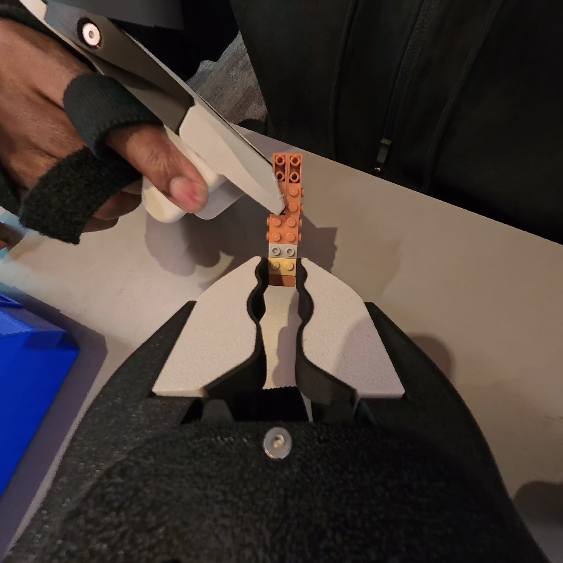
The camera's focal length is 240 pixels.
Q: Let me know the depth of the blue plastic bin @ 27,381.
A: Estimated at 18.7cm.
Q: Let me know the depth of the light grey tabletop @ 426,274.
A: Estimated at 18.3cm.
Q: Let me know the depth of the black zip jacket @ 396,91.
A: Estimated at 16.8cm.
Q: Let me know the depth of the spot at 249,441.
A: Estimated at 4.9cm.
